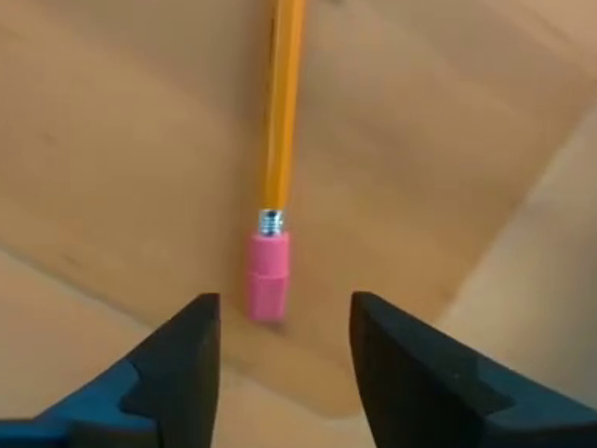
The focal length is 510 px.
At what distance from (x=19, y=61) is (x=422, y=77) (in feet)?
0.345

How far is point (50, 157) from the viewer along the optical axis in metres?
0.127

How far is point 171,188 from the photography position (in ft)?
0.444

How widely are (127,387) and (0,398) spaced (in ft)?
0.344

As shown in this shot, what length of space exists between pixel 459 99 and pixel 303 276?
65 mm

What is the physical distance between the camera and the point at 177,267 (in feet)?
0.462

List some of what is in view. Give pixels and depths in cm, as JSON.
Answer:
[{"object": "pencil", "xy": [279, 108], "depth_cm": 13.0}]

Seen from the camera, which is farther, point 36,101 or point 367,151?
point 367,151

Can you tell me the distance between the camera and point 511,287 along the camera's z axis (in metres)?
0.162

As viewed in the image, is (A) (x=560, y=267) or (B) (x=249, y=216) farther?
(A) (x=560, y=267)

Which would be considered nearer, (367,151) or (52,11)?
(52,11)

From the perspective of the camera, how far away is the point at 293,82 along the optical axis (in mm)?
129

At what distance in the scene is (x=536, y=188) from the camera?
156 millimetres

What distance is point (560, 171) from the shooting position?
15.6cm

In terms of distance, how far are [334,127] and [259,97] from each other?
0.87 inches

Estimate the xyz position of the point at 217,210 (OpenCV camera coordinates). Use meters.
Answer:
(-0.023, -0.004, 0.139)

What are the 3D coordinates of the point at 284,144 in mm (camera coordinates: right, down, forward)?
(-4, -20, 132)

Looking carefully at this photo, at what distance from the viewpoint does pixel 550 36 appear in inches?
5.73
